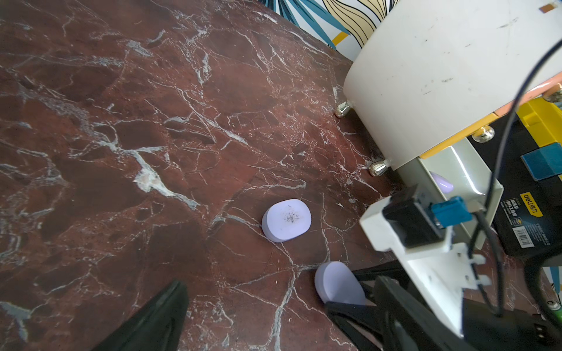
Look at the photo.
Left or right of the gripper: the marble @ <168, 123>? Reply in plain English.

The side of the gripper that the marble @ <168, 123> is on is the left.

In the direction the fingers point, how far is the marble @ <168, 123> ahead of the jaws? A rough figure will do. Reply in plain English.

Along where the gripper points, the separation between its tips and the marble @ <168, 123> is 18 centimeters.

